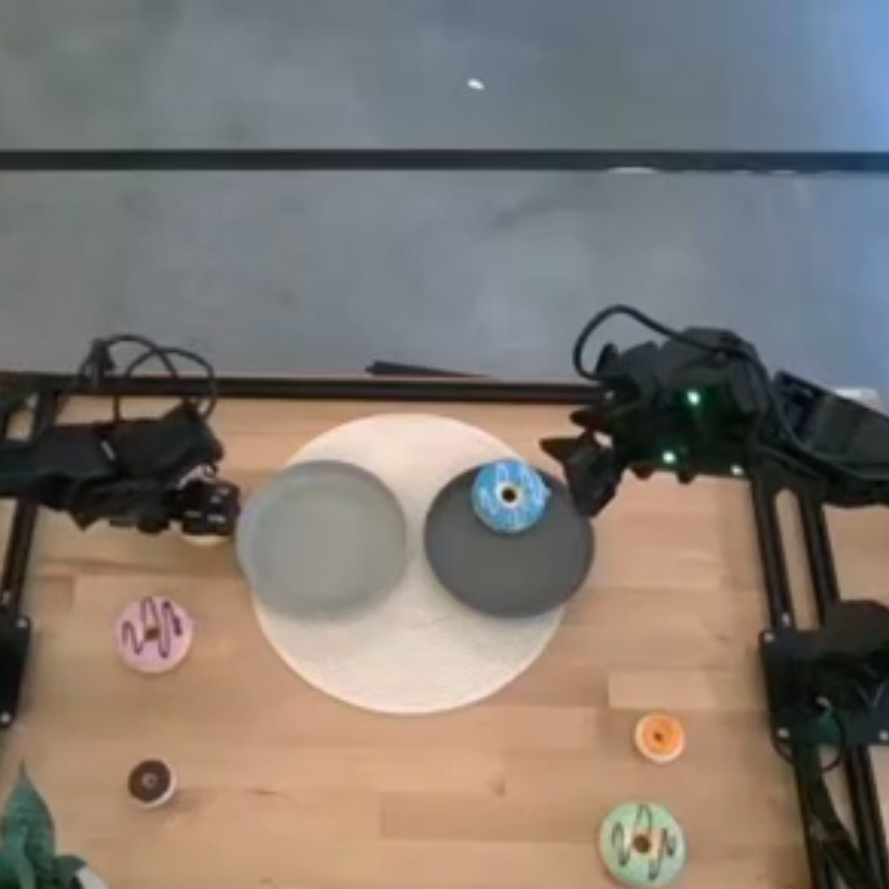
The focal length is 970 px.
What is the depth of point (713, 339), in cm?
73.2
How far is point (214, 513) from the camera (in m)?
1.011
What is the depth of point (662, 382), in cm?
81.4
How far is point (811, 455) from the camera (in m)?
0.711
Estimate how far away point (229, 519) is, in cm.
100.9
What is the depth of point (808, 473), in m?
0.719
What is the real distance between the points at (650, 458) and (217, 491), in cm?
44.0
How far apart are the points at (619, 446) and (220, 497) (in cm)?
41.0
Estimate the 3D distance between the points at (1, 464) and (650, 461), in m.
0.539
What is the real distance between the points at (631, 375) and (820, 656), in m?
0.354
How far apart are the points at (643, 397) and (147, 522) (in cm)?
49.2
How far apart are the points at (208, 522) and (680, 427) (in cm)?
48.0
